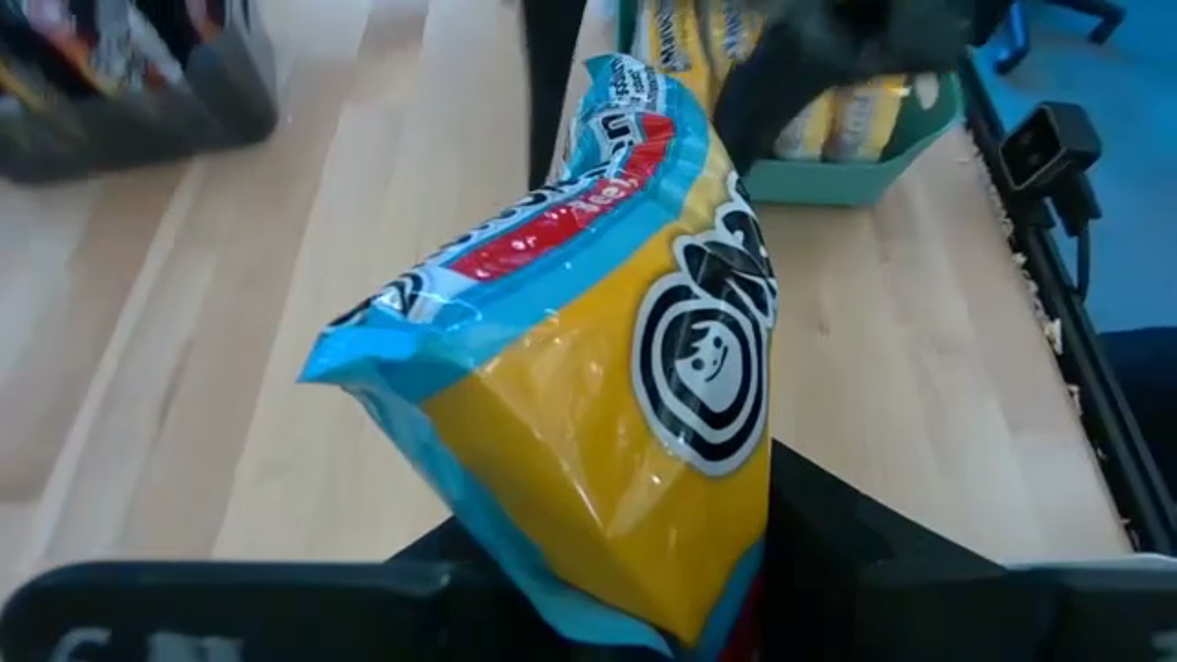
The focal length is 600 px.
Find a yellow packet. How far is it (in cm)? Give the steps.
Position in the image: (868, 103)
Opposite edges: (834, 112), (895, 123)
Size in pixels = sqrt((895 - 834)^2 + (123 - 112)^2) = 62 px
Physical size: about 3.5 cm
Depth = focal length * physical size / size in pixels = 600 * 3.5 / 62 = 33.9 cm
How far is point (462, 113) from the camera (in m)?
0.439
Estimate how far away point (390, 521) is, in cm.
30.1
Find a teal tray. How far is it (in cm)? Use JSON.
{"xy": [791, 182], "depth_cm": 37.9}
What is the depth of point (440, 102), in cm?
44.3
